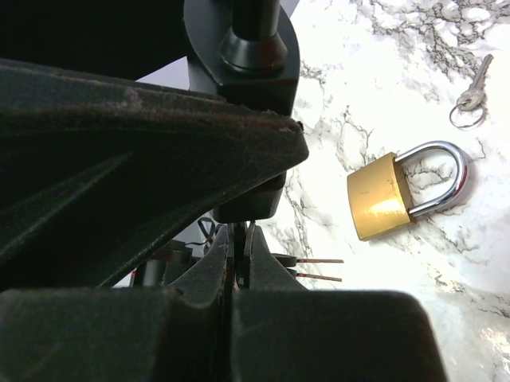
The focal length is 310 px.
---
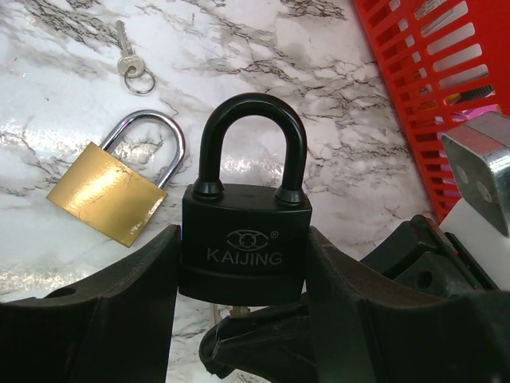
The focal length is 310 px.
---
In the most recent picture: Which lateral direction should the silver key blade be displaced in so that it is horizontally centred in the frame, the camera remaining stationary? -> right
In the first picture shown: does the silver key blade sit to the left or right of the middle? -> right
